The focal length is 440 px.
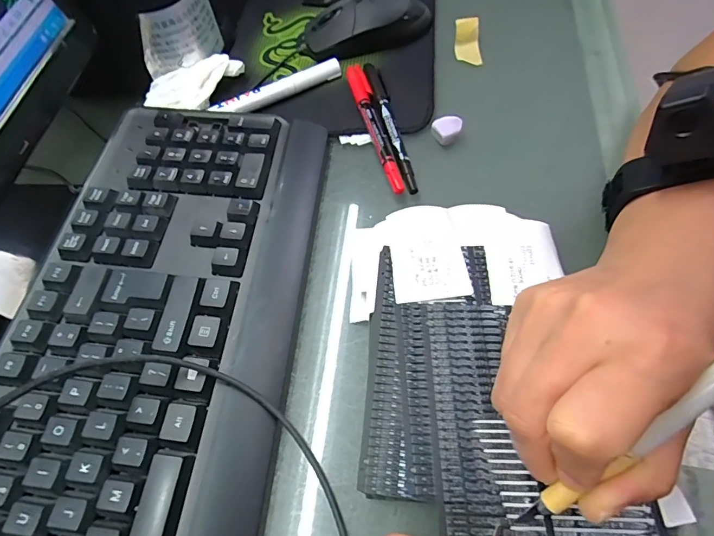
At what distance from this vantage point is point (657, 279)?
0.186 m

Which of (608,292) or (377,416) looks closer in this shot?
(608,292)

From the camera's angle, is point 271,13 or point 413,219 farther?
point 271,13

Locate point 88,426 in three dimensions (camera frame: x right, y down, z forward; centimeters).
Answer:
(-13.5, 7.9, 20.9)

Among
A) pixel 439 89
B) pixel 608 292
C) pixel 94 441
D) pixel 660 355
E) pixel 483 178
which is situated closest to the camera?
pixel 660 355

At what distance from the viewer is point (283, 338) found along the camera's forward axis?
0.826 feet

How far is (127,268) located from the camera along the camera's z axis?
0.255 meters

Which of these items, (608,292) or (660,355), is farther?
(608,292)

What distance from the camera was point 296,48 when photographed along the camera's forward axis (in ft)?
1.367

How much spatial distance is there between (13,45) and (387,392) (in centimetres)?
32.4

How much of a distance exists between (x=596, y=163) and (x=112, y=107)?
0.417 m

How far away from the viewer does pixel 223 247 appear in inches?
10.47

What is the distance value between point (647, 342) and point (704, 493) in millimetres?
115

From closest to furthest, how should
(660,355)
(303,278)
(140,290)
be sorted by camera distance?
(660,355), (140,290), (303,278)

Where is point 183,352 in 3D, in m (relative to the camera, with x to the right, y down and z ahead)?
(-0.095, 0.046, 0.231)

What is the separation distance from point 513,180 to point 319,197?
0.453 feet

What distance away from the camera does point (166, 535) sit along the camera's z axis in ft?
0.626

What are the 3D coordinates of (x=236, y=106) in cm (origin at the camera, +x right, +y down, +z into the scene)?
(-10.1, -13.5, 35.7)

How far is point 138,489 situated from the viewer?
19.8cm

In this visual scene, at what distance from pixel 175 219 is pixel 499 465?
0.767ft

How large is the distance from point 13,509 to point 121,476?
0.160ft

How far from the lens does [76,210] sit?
277 mm

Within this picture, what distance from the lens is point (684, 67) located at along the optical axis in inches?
11.73
